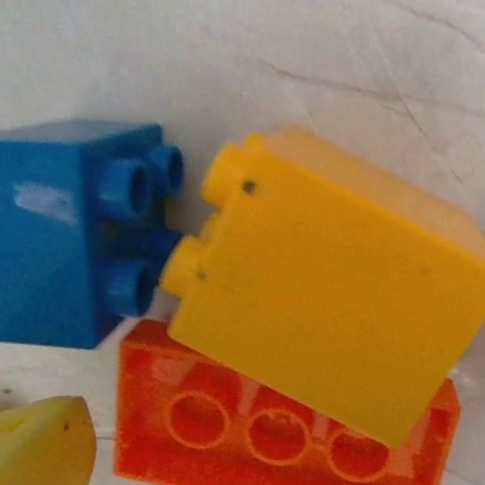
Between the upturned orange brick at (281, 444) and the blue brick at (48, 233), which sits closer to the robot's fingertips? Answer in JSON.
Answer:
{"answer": "upturned orange brick"}
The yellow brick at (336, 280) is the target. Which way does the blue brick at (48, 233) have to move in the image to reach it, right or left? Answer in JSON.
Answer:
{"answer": "right"}
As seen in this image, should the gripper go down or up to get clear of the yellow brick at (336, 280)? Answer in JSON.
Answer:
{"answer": "down"}
